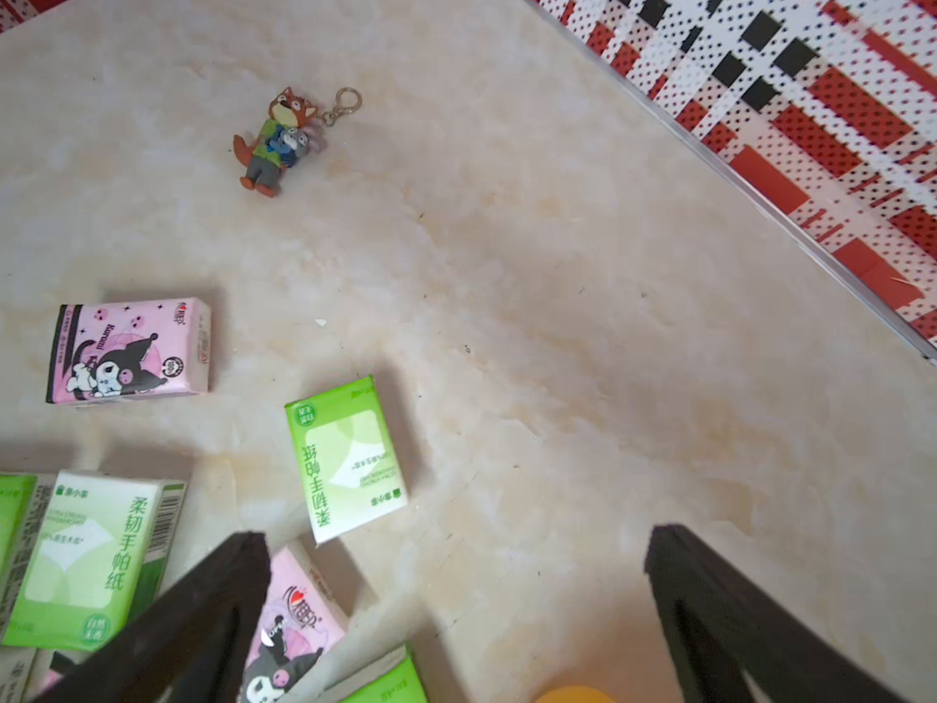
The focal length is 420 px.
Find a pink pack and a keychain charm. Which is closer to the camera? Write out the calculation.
Pink pack: at (125, 348), depth ≈ 23.4 cm
Keychain charm: at (286, 141), depth ≈ 29.5 cm
Depths: 23.4 < 29.5
Closer to the camera: pink pack
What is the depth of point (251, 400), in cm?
26.1
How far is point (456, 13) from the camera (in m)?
0.37
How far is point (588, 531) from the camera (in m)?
0.26
